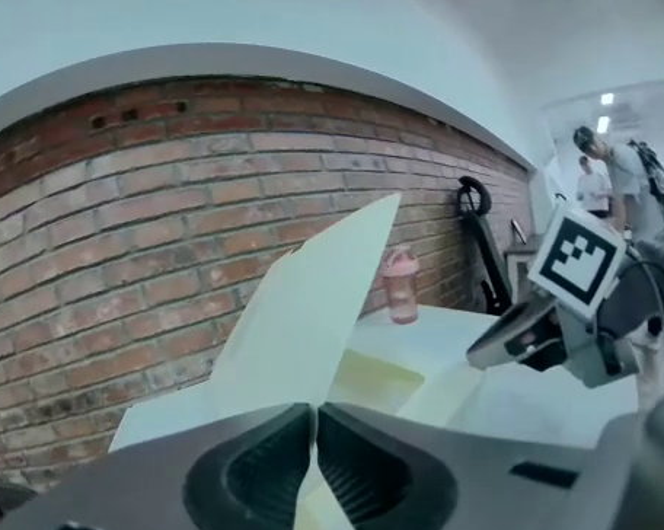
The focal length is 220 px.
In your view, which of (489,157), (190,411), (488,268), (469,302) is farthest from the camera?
(489,157)

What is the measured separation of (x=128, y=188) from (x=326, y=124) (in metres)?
0.52

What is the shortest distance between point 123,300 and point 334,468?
473mm

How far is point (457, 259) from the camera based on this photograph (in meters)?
0.92

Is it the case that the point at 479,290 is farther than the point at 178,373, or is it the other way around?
the point at 479,290

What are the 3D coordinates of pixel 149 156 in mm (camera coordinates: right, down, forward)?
(-369, -240, 347)

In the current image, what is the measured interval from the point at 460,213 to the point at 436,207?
0.563ft

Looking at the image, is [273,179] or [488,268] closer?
[273,179]

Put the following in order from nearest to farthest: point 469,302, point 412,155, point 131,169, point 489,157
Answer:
point 131,169 < point 412,155 < point 469,302 < point 489,157

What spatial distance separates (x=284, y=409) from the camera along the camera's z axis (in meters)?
0.09

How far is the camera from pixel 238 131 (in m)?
0.45

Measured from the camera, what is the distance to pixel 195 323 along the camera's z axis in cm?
38.9

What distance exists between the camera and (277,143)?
0.50 m

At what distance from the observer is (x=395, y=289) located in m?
0.52

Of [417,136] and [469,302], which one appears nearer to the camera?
[417,136]

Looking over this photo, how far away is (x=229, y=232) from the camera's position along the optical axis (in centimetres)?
43.7

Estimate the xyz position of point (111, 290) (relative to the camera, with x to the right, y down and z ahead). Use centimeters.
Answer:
(-42.4, 3.7, 30.1)

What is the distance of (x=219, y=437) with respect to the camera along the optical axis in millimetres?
56

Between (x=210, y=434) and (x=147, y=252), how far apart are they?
438 mm

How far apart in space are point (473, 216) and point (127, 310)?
983 mm

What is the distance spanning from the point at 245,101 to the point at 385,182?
1.515ft

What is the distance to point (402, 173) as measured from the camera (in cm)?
73.7

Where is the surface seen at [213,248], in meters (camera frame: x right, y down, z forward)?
(-0.246, -0.039, 0.418)
